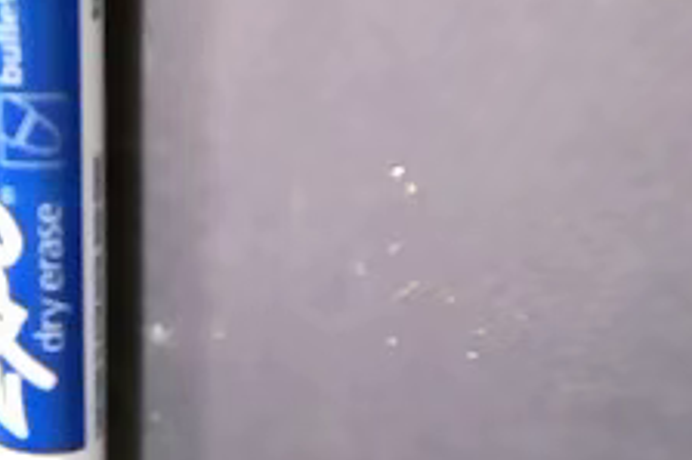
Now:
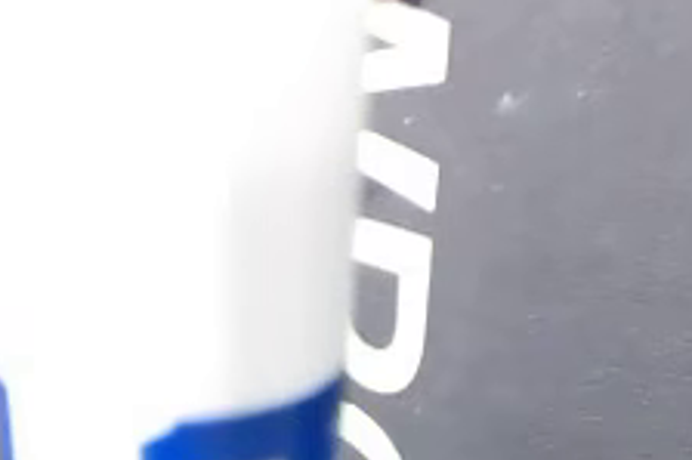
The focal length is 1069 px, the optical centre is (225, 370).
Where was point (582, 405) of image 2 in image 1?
out of view
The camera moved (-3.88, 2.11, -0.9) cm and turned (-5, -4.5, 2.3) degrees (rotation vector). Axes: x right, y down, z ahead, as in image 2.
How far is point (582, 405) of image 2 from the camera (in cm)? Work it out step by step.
Match in image 1: out of view, so can't triangulate
Depth ≈ 16.5 cm
